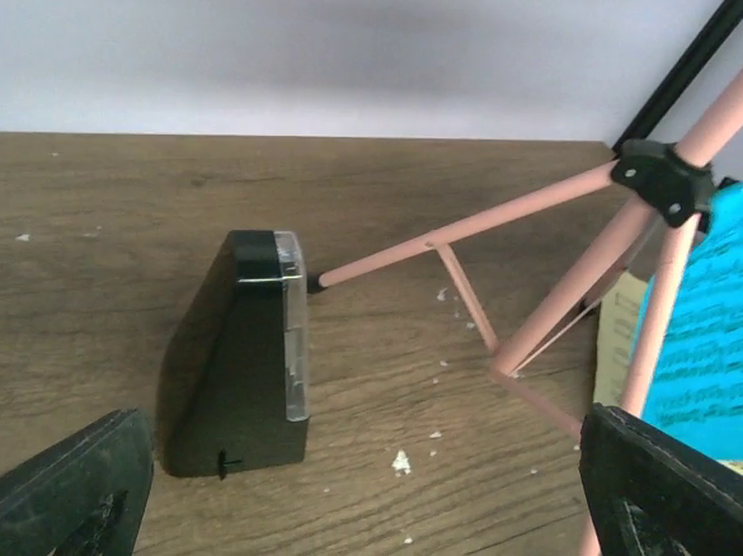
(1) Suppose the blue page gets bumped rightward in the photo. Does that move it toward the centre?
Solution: no
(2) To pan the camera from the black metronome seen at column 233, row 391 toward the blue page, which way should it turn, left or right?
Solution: right
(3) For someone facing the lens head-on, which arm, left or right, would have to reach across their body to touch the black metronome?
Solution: left
